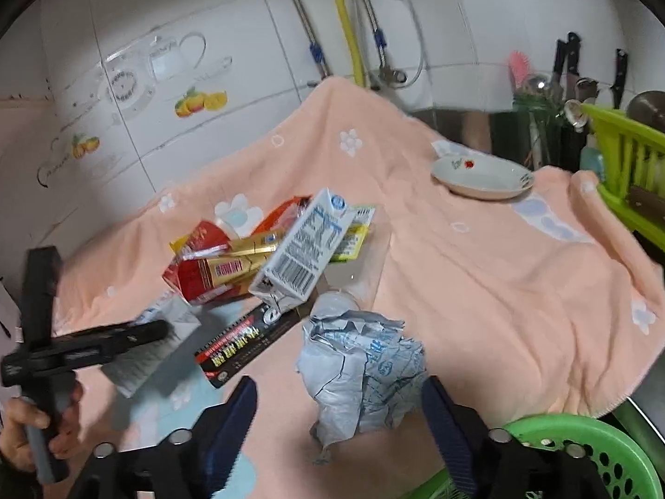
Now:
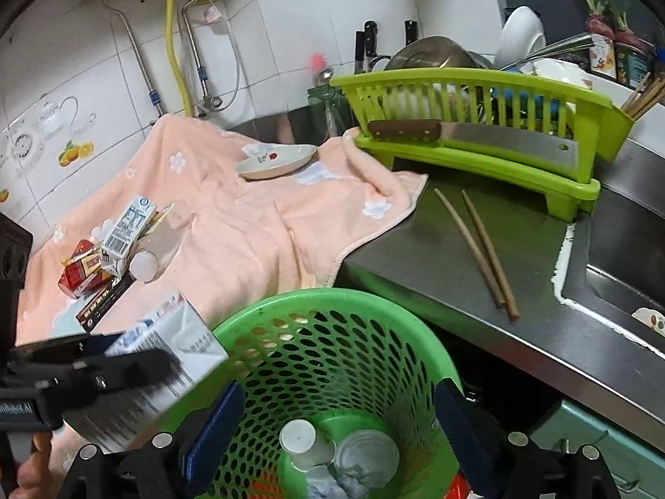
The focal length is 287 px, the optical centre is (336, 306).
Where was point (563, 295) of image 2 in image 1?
out of view
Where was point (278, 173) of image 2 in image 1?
[494, 197]
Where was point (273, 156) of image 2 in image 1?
[469, 164]
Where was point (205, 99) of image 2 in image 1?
[383, 69]
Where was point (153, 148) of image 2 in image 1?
[315, 116]
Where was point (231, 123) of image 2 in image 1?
[409, 106]
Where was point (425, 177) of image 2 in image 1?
[661, 271]
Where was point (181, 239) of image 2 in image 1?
[382, 267]
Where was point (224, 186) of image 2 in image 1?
[419, 192]
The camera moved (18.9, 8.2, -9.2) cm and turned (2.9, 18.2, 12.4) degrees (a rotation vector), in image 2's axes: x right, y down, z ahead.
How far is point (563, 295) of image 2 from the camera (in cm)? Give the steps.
Same point in image 1: out of view, so can't triangulate
Depth by eye ≈ 19.6 cm
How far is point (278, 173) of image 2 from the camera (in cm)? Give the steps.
Same point in image 1: (494, 197)
Lens distortion: too large to triangulate
Depth by eye ≈ 51.0 cm
